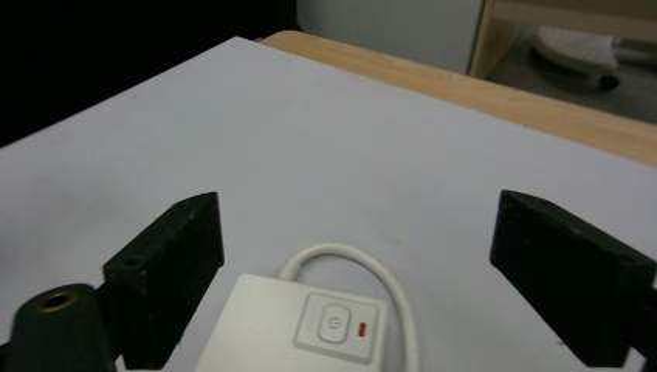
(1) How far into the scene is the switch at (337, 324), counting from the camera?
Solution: 16.6 centimeters.
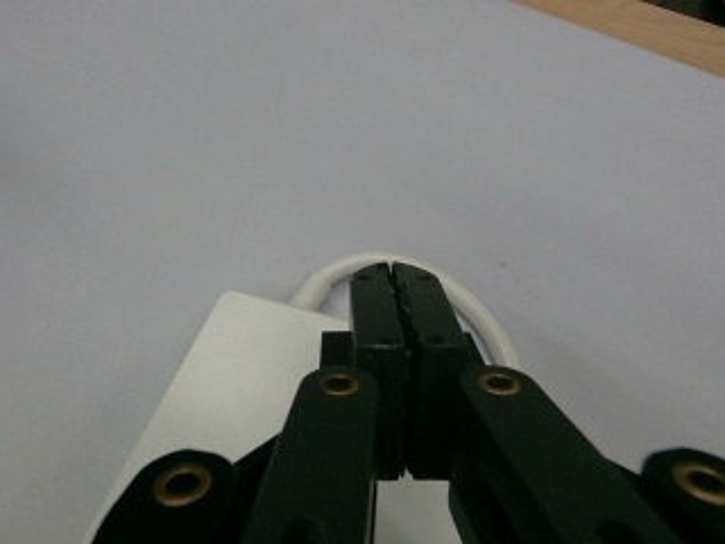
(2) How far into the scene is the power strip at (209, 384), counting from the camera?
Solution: 13.5 centimeters.
